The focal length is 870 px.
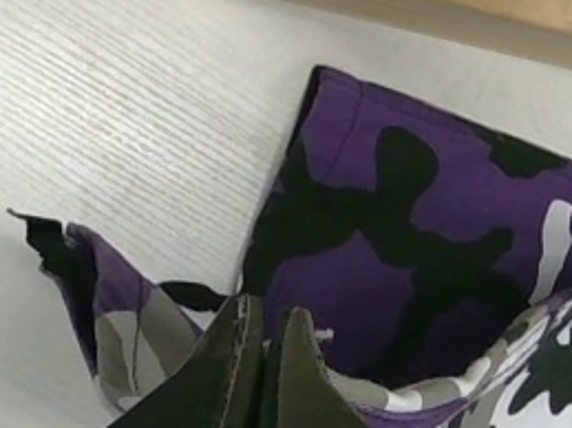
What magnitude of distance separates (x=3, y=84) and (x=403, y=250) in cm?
17.6

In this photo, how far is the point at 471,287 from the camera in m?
0.385

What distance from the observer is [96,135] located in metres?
0.341

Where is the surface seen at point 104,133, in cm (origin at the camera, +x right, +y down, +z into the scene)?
(-7.1, -3.2, 34.2)

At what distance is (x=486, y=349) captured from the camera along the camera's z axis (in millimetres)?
373

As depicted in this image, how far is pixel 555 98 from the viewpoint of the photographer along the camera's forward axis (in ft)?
1.329

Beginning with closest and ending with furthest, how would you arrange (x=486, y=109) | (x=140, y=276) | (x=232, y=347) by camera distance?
(x=232, y=347) < (x=140, y=276) < (x=486, y=109)

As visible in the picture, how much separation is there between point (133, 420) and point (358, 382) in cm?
25.9

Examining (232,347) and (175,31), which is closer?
(232,347)

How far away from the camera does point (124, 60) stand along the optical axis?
343 millimetres

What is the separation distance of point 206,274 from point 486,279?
0.126 m

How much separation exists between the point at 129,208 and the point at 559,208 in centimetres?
19.4

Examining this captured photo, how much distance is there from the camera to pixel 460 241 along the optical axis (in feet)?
1.256

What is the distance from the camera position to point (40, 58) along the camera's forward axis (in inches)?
13.13

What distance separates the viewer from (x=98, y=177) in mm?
342

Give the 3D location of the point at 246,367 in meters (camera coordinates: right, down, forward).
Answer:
(-0.005, 0.020, 0.111)

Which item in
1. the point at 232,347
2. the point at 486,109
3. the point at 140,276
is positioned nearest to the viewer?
the point at 232,347

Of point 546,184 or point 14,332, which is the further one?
point 546,184

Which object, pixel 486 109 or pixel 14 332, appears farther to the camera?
pixel 486 109

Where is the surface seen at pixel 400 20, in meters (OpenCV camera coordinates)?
(0.049, -0.082, 0.368)

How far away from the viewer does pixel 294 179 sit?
0.364 m

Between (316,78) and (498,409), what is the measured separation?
0.544ft

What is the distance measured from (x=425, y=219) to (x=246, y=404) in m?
0.289
